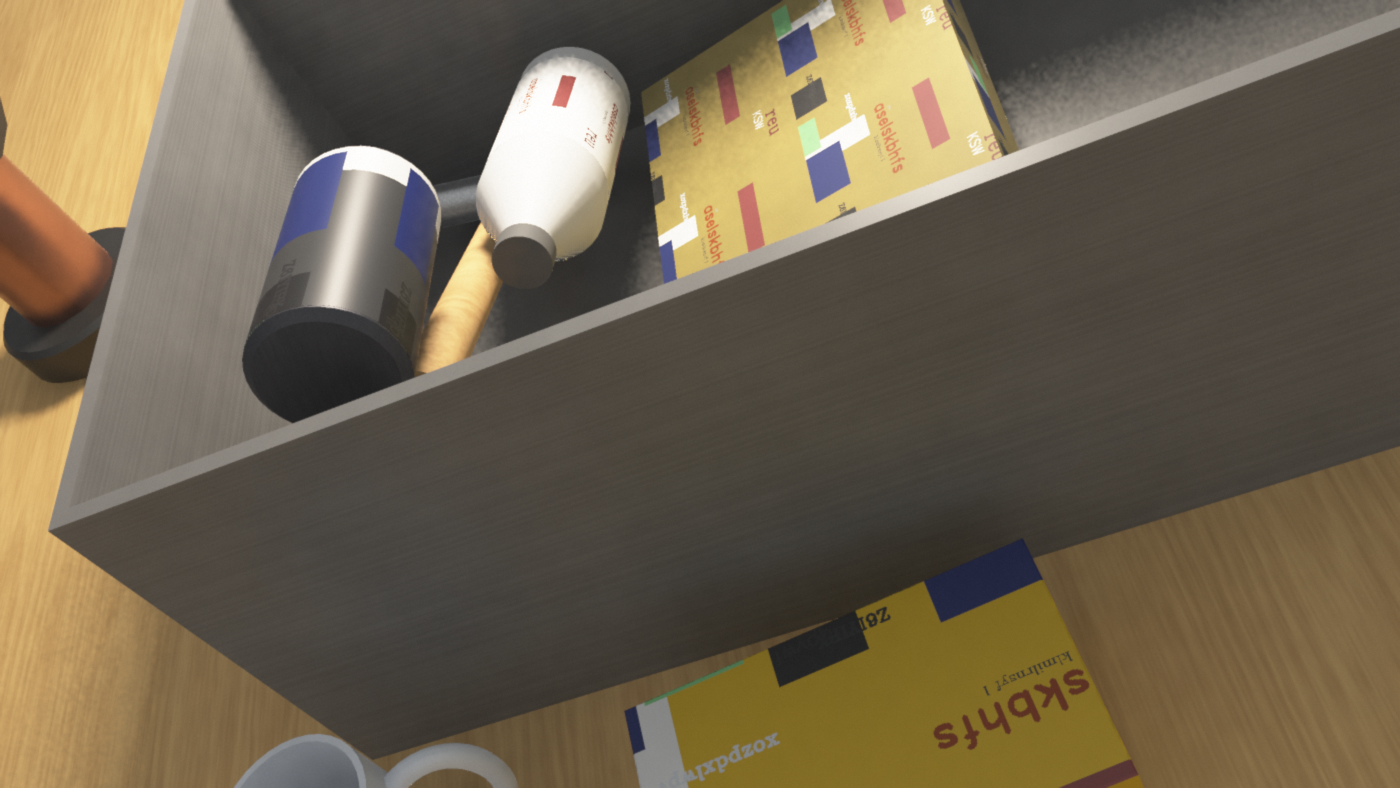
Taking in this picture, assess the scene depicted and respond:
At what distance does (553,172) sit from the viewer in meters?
0.695

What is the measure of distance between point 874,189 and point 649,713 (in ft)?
0.887

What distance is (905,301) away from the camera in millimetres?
474

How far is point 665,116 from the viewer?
799mm

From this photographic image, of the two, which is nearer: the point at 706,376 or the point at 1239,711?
the point at 706,376

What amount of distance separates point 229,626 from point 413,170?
21.1 cm

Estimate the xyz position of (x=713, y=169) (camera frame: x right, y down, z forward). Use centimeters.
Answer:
(0.7, -12.1, 74.5)

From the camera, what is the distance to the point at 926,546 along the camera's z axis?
0.587m

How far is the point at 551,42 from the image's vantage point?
839 millimetres

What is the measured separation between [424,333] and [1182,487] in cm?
33.4

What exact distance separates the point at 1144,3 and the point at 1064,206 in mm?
387

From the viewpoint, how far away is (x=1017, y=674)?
0.502m

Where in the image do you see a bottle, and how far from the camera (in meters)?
[553,164], 0.697 meters

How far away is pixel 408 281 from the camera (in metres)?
0.565

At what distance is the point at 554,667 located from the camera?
63.0 cm

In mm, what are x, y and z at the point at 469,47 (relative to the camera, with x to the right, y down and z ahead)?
(-139, -209, 836)

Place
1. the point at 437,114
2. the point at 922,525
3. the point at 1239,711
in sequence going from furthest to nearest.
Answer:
the point at 437,114 > the point at 922,525 > the point at 1239,711

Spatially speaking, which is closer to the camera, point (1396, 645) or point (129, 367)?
point (1396, 645)
